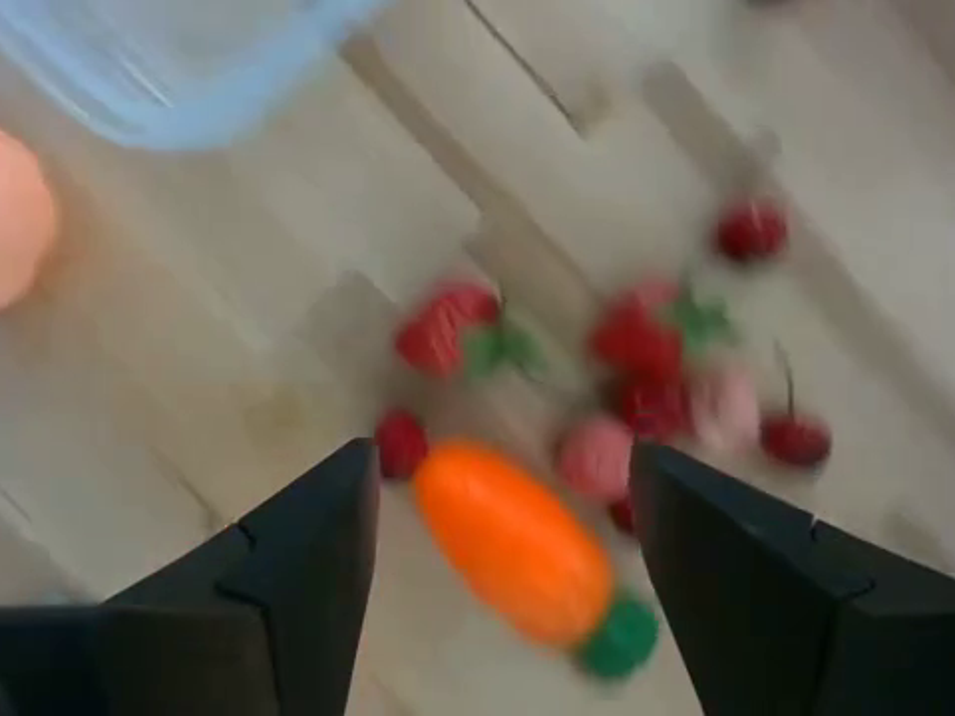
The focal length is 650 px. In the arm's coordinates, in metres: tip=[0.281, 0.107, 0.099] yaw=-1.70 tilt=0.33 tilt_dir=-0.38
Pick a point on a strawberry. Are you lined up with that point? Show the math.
Strawberry: at (444, 341)
Going straight down, the gripper lands at: (465, 399)
Gap right in the image ≈ -0.009 m
Gap up in the image ≈ 0.020 m
Image right, in the arm's axes = (cos(yaw), sin(yaw)) = (cos(-1.70), sin(-1.70)) = (-0.129, -0.992)
Image up, in the arm's axes = (-sin(yaw), cos(yaw)) = (0.992, -0.129)
Move = gap right × image right + gap up × image up = -0.009 × (-0.129, -0.992) + 0.020 × (0.992, -0.129) = (0.021, 0.006) m
Goal = tip + move = (0.281, 0.107) + (0.021, 0.006) = (0.302, 0.113) m
Distance to move = √(0.021² + 0.006²) = 0.022 m
Lined up (within 0.02 m)? 0.022 ≥ 0.02, so no
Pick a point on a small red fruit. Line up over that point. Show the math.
Small red fruit: at (398, 430)
Going straight down, the gripper lands at: (465, 399)
Gap right in the image ≈ -0.022 m
Gap up in the image ≈ -0.008 m
Image right, in the arm's axes = (cos(yaw), sin(yaw)) = (cos(-1.70), sin(-1.70)) = (-0.129, -0.992)
Image up, in the arm's axes = (-sin(yaw), cos(yaw)) = (0.992, -0.129)
Move = gap right × image right + gap up × image up = -0.022 × (-0.129, -0.992) + (-0.008) × (0.992, -0.129) = (-0.005, 0.023) m
Goal = tip + move = (0.281, 0.107) + (-0.005, 0.023) = (0.276, 0.130) m
Distance to move = √((-0.005)² + 0.023²) = 0.024 m
Lined up before moving (within 0.02 m)? 0.024 ≥ 0.02, so no
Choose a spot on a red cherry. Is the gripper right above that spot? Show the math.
Red cherry: at (753, 231)
Going straight down, the gripper lands at: (465, 399)
Gap right in the image ≈ 0.094 m
Gap up in the image ≈ 0.056 m
Image right, in the arm's axes = (cos(yaw), sin(yaw)) = (cos(-1.70), sin(-1.70)) = (-0.129, -0.992)
Image up, in the arm's axes = (-sin(yaw), cos(yaw)) = (0.992, -0.129)
Move = gap right × image right + gap up × image up = 0.094 × (-0.129, -0.992) + 0.056 × (0.992, -0.129) = (0.043, -0.100) m
Goal = tip + move = (0.281, 0.107) + (0.043, -0.100) = (0.324, 0.007) m
Distance to move = √(0.043² + (-0.100)²) = 0.109 m
Lined up (within 0.02 m)? 0.109 ≥ 0.02, so no
